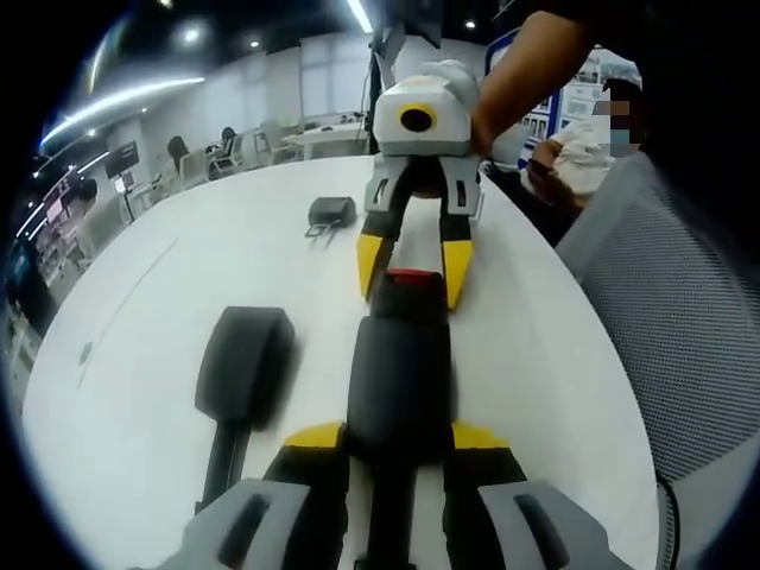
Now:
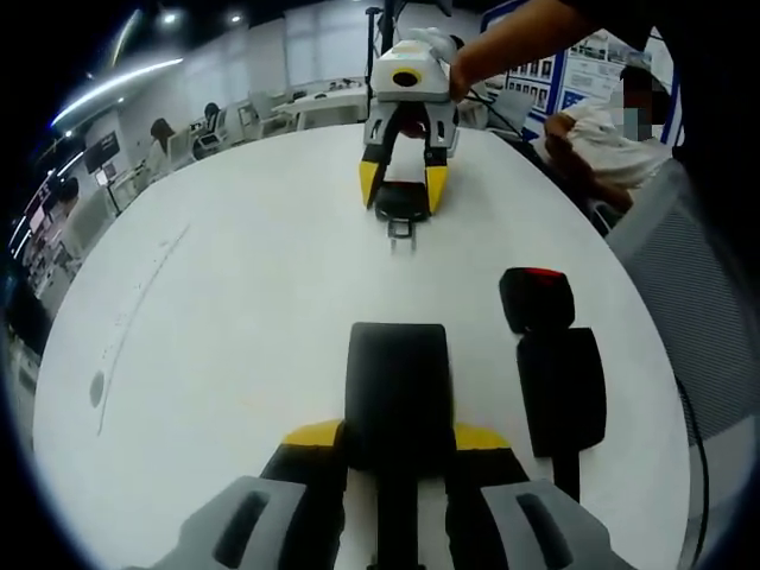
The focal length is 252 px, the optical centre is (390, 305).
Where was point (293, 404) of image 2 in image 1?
[195, 362]
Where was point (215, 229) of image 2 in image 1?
[193, 242]
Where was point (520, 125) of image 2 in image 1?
[516, 156]
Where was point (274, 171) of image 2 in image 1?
[252, 197]
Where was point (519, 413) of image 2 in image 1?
hidden
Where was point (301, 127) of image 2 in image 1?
[307, 157]
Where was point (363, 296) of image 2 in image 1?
[267, 292]
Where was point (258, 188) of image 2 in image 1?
[234, 211]
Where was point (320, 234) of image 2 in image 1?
[259, 248]
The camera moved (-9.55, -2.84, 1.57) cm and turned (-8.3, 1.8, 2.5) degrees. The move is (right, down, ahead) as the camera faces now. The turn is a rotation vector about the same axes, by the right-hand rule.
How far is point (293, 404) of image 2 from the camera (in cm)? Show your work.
Match in image 1: (195, 362)
Lens distortion: too large to triangulate
Depth ~ 13.1 cm
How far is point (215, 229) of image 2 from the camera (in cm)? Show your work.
Match in image 1: (193, 242)
Lens distortion: too large to triangulate
Depth ~ 24.2 cm
